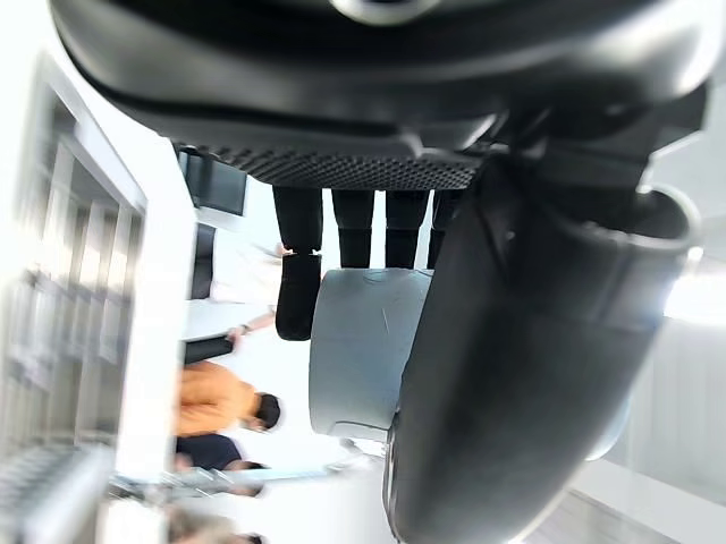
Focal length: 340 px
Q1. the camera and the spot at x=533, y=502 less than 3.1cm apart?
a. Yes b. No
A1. b.

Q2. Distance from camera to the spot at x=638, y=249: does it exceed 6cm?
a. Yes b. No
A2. b.

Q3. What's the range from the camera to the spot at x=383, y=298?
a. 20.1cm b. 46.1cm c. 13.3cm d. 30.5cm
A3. c.

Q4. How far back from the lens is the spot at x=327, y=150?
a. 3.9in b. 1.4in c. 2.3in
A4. c.

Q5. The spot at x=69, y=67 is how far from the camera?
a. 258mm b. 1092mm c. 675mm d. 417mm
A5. a.

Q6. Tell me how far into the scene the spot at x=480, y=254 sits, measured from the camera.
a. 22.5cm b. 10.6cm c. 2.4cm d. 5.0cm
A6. d.

